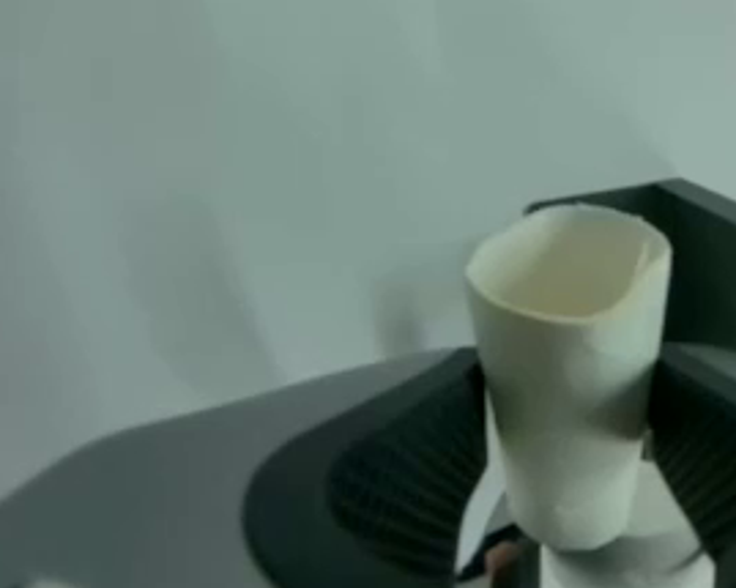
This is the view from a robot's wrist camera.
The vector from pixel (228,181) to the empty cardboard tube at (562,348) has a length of 19.4 cm.
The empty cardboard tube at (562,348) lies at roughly 8.7 cm from the camera.
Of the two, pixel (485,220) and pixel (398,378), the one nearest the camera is pixel (398,378).
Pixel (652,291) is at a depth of 8.0 cm.
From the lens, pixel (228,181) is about 22.6 cm away.
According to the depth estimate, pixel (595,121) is 17.0 cm from the camera.
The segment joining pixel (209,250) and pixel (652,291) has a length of 22.6 cm.
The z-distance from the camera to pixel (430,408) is 9.9 cm.
